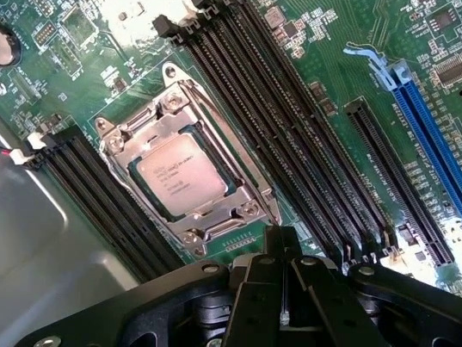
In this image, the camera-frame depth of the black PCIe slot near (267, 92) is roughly 15.6 centimeters.
